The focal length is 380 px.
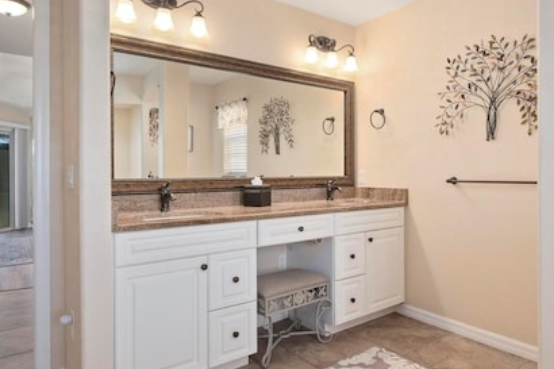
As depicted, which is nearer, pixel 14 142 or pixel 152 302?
pixel 152 302

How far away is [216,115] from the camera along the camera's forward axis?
2.83 meters

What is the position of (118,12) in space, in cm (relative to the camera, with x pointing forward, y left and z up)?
(232, 93, 102)

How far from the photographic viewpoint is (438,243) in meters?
2.86

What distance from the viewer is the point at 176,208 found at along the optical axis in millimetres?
2606

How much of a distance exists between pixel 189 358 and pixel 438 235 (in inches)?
76.2

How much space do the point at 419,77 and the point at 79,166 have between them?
2.43 metres

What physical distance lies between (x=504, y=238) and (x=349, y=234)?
3.41ft

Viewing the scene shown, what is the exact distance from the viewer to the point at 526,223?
2.33 metres

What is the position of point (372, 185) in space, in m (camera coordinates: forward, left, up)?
(3.36, -0.86, -0.01)

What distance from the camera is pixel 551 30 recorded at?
3.60ft

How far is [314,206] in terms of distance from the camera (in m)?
2.76

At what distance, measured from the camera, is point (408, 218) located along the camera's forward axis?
3075 mm

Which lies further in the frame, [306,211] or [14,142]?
[14,142]

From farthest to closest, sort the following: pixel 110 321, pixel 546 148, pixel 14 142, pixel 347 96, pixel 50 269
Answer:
pixel 14 142
pixel 347 96
pixel 50 269
pixel 110 321
pixel 546 148

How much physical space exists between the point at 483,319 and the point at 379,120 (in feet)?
5.70

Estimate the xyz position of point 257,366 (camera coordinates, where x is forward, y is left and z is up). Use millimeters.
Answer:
(2361, 106, -1100)

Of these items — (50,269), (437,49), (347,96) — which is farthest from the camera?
(347,96)

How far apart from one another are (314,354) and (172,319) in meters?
1.00

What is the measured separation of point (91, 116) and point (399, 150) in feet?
7.50

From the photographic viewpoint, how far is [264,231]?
2345mm

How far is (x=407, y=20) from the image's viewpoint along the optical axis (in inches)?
118
